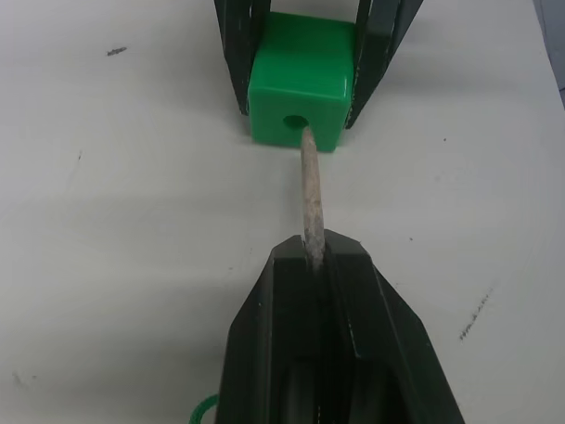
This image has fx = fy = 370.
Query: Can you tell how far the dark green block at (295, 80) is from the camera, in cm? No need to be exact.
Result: Roughly 10 cm.
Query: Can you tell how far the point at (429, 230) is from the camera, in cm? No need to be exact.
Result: Roughly 11 cm.
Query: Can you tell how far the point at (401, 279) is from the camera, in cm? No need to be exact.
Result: Roughly 10 cm.
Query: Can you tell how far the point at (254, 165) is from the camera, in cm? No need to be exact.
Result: Roughly 12 cm.
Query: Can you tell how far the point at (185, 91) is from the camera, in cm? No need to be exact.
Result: Roughly 13 cm.
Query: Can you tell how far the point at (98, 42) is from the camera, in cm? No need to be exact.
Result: Roughly 14 cm.
